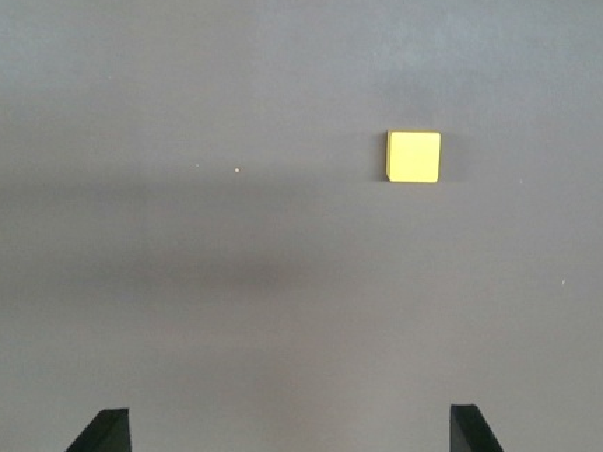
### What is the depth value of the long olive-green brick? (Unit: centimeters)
I don't see the long olive-green brick anywhere in the frame.

### Camera distance of the spot at x=426, y=154? (Unit: centimeters)
54.0 cm or so.

### Between the spot at x=48, y=121 and the block seen at x=414, y=157, how far is it? (Unit: centimeters)
~40.6 cm

